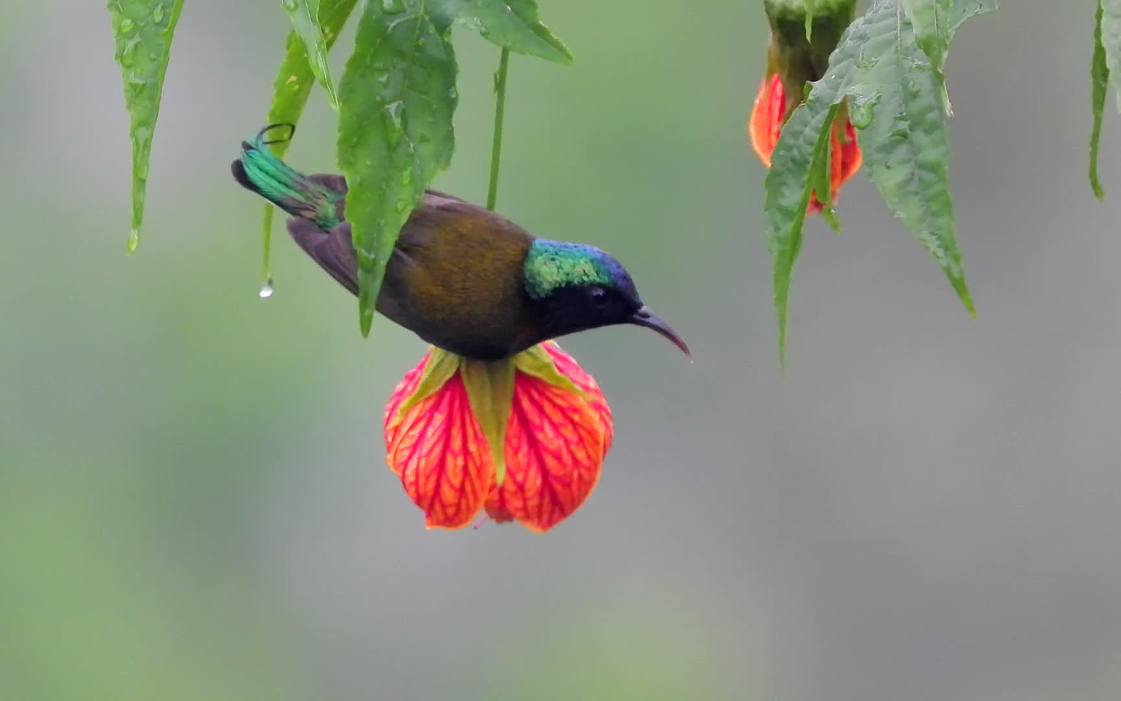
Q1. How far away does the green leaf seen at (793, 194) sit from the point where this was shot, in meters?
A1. Somewhere near 0.350 m.

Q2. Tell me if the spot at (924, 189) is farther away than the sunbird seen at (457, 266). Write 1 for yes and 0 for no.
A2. 0

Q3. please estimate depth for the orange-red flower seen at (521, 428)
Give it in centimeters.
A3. About 42.2 cm from the camera.

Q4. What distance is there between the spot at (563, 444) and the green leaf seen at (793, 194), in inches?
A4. That's roughly 3.8 in.

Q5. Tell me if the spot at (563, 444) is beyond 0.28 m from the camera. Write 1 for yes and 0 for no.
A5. 1

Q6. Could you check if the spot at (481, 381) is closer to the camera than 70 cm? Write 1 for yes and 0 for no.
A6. 1

